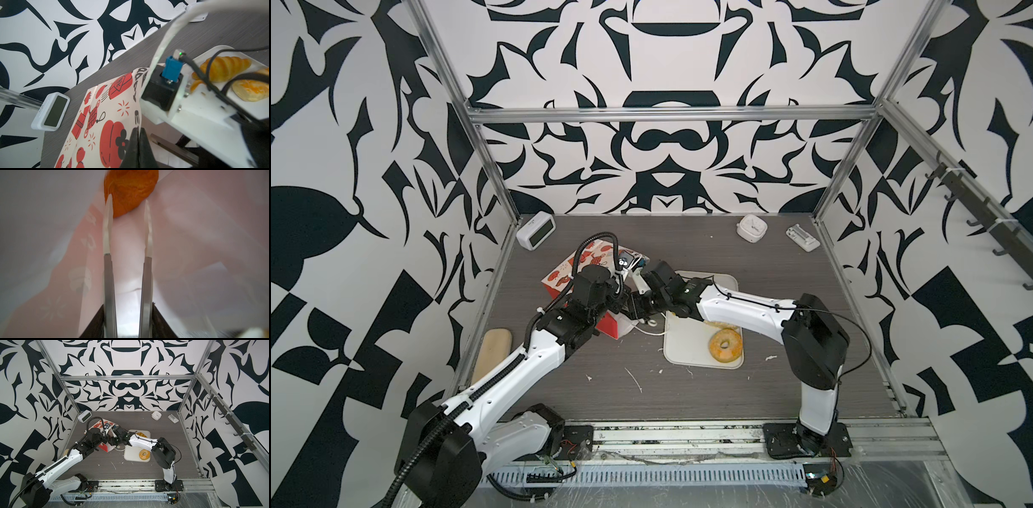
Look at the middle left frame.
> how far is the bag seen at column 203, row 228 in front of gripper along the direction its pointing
approximately 4.0 in
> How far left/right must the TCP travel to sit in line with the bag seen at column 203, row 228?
5.2 in to the right
